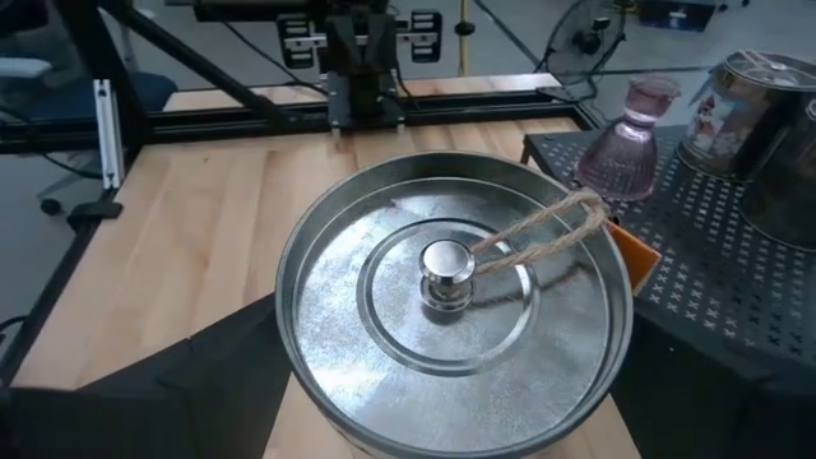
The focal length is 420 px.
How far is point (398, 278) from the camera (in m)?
0.101
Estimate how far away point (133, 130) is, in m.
0.636
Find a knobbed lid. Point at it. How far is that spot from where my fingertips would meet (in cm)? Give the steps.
Where the fingertips would meet: at (444, 303), depth ≈ 10.9 cm
Knobbed lid: at (457, 361), depth ≈ 8.8 cm
Ahead = object depth - fingertip depth = 8.8 - 10.9 = -2.1 cm
Right of the fingertips ≈ 0.1 cm
Down from the fingertips ≈ 0.9 cm
Total distance = sqrt(ahead^2 + right^2 + down^2) = sqrt((-2.1)^2 + 0.1^2 + 0.9^2) = 2.3 cm
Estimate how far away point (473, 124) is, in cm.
71.6
